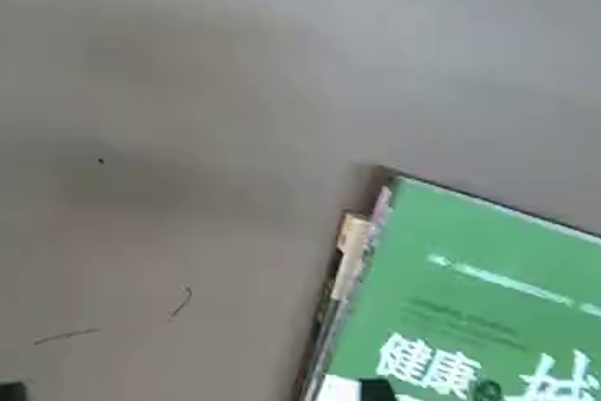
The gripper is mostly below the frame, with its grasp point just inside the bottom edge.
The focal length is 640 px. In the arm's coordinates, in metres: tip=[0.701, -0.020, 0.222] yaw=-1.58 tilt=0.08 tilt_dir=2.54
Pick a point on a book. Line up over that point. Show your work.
Book: pixel (531, 341)
Spot straight below the gripper: (235, 197)
Error right in the picture ≈ 0.156 m
Error up in the picture ≈ -0.068 m
Picture right, in the arm's axes = (cos(yaw), sin(yaw)) = (cos(-1.58), sin(-1.58)) = (-0.009, -1.000)
Picture up, in the arm's axes = (-sin(yaw), cos(yaw)) = (1.000, -0.009)
Move = error right × picture right + error up × picture up = 0.156 × (-0.009, -1.000) + (-0.068) × (1.000, -0.009) = (-0.069, -0.155) m
Goal = tip + move = (0.701, -0.020) + (-0.069, -0.155) = (0.632, -0.175) m
Length of the move = √((-0.069)² + (-0.155)²) = 0.170 m
Lined up before the move (within 0.02 m)? 0.170 ≥ 0.02, so no
